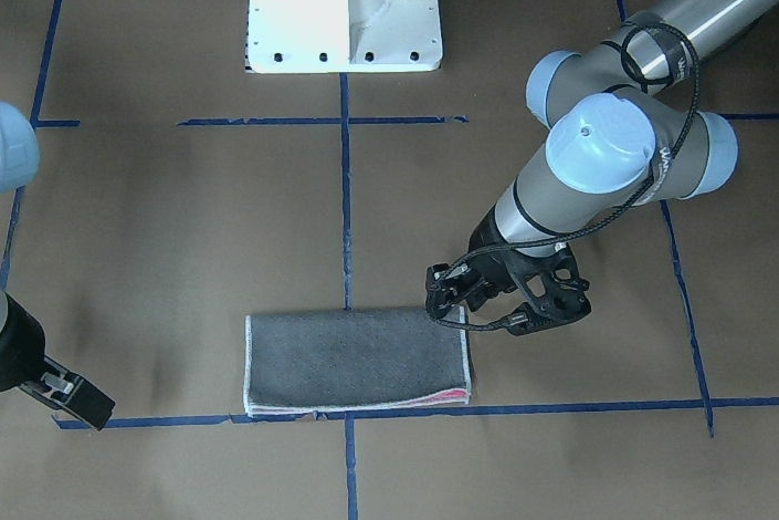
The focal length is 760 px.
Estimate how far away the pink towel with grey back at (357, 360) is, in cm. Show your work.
Opposite edges: (355, 311), (359, 410)
True size ≈ 11.4 cm
Size in the image = √((359 - 355)² + (410 - 311)²) = 99 px
Distance from the camera = focal length · true size / size in the image = 760 · 11.4 / 99 = 87.5 cm
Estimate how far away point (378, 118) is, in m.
1.004
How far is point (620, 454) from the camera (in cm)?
82.9
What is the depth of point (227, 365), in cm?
85.1
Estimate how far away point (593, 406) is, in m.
0.850
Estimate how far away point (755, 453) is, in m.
0.839
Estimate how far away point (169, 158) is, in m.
0.961
